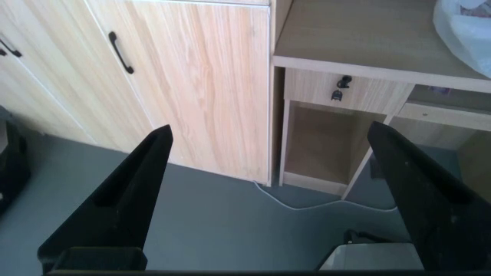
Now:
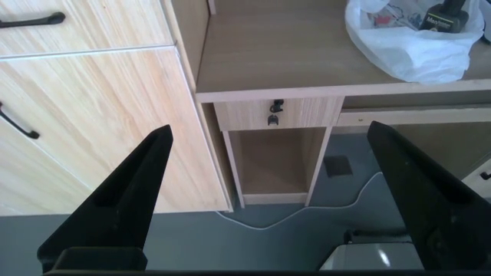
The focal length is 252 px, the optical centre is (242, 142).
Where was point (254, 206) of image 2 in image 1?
[291, 187]
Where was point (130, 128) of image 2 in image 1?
[206, 79]
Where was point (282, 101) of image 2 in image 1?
[350, 78]
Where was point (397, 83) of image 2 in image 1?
[477, 80]
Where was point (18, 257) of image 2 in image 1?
[86, 178]
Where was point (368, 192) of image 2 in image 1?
hidden
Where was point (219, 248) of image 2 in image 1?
[251, 215]
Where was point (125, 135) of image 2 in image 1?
[200, 85]
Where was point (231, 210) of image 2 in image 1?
[269, 184]
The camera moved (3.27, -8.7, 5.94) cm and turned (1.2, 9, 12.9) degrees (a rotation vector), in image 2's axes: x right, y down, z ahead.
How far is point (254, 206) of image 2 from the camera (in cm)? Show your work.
In image 1: (291, 187)
Lens distortion: small
With the camera's turn undone = (291, 187) rotated by (-1.2, -9, -12.9) degrees = (260, 184)
Shift in y = 184 - 206 = -22 px
Pixels from centre = 184 - 142 = 42 px
Depth = (focal length * move down - pixels from centre * move ahead) / shift = (252 * (-8.7) - 42 * 5.94) / (-22) = (-2192.4 - 249.48) / (-22) = -2441.88 / (-22) = 111.0 cm
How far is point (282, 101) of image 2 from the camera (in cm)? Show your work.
In image 1: (350, 78)
Lens distortion: small
With the camera's turn undone = (350, 78) rotated by (-1.2, -9, -12.9) degrees = (290, 69)
Shift in y = 69 - 101 = -32 px
Pixels from centre = 69 - 142 = -73 px
Depth = (focal length * move down - pixels from centre * move ahead) / shift = (252 * (-8.7) - (-73) * 5.94) / (-32) = (-2192.4 - (-433.62)) / (-32) = -1758.78 / (-32) = 55.0 cm
